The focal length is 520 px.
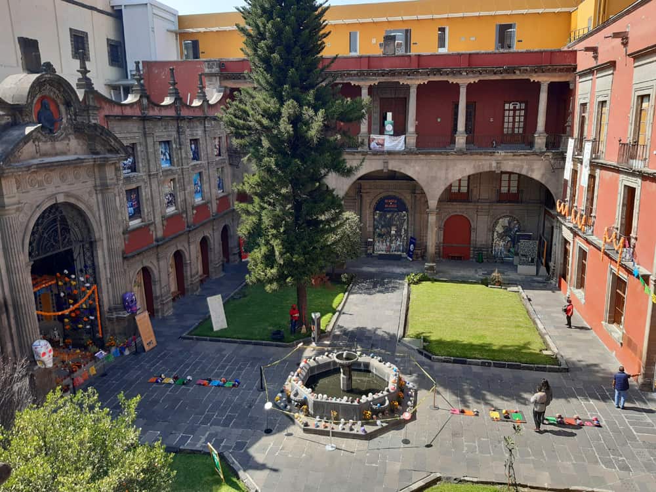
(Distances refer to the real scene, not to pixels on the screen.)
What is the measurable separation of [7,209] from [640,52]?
838 inches

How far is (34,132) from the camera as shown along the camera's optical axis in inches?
640

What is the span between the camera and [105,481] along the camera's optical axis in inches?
311

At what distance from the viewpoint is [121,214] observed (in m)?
21.7

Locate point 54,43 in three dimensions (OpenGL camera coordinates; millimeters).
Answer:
(-15896, 11774, -29984)

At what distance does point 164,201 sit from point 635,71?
2052 centimetres

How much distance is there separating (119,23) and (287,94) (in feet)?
74.5

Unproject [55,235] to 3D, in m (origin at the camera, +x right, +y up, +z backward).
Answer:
(-9.94, 0.39, -18.80)

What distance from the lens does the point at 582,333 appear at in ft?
72.2

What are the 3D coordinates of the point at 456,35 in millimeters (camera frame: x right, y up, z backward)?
(8834, 14482, -35500)

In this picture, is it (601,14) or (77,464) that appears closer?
(77,464)

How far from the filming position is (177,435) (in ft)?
49.9

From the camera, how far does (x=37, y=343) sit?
1656 cm

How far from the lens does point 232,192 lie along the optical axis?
32750 mm

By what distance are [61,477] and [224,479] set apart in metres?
6.27

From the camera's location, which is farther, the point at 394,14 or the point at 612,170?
the point at 394,14

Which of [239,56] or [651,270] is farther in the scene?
[239,56]

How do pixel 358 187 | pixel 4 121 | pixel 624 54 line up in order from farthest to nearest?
pixel 358 187 > pixel 624 54 > pixel 4 121

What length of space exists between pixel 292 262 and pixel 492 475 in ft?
34.5

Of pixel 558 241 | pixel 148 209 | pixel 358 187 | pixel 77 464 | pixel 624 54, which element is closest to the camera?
pixel 77 464

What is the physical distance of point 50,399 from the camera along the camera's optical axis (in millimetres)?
9164

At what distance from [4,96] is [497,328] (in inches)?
798

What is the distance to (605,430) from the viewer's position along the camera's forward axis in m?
15.0
